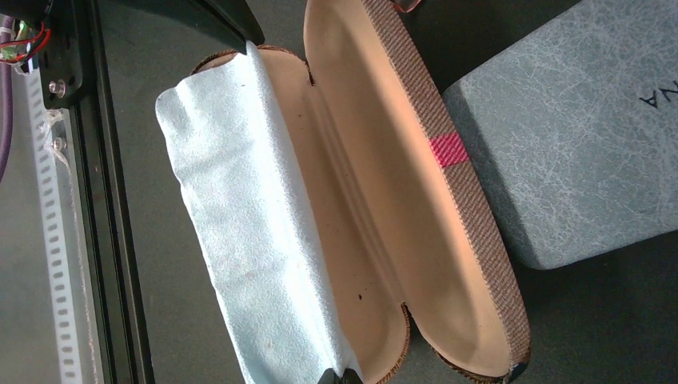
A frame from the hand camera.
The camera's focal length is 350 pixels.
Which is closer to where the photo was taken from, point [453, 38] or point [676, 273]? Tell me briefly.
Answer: I'd say point [676, 273].
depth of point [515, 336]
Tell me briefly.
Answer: Its depth is about 0.091 metres.
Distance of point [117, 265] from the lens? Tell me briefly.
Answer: Depth: 0.270 metres.
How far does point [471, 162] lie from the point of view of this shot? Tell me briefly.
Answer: Close to 0.109 metres.
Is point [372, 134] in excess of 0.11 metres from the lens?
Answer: yes
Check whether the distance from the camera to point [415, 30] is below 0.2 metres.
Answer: yes
